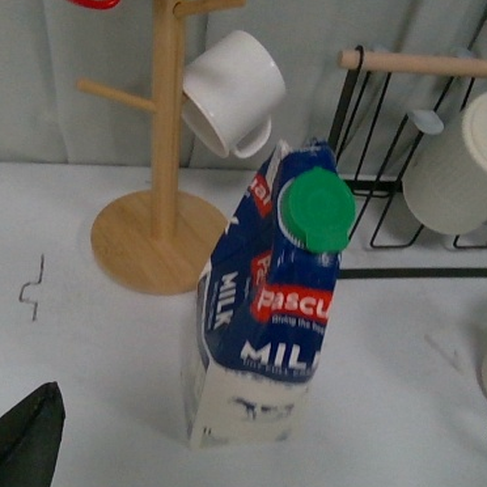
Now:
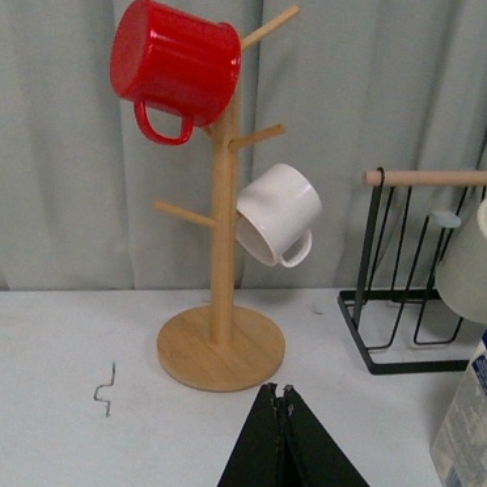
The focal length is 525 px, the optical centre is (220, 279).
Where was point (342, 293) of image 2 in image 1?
hidden
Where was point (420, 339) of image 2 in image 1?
[378, 242]
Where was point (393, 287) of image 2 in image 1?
[357, 176]
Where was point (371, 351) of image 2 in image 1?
hidden
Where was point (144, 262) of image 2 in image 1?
[77, 135]
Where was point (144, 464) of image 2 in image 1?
[73, 376]
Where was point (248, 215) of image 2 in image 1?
[195, 98]
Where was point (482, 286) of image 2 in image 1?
[452, 198]
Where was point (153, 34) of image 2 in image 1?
out of view
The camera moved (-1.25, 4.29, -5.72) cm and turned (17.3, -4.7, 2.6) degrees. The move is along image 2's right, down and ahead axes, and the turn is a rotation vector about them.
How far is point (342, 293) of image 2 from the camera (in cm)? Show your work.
Match in image 1: hidden, so can't triangulate
Estimated depth ≈ 60.2 cm
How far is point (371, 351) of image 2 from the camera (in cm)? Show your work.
Match in image 1: hidden, so can't triangulate
Estimated depth ≈ 52.3 cm
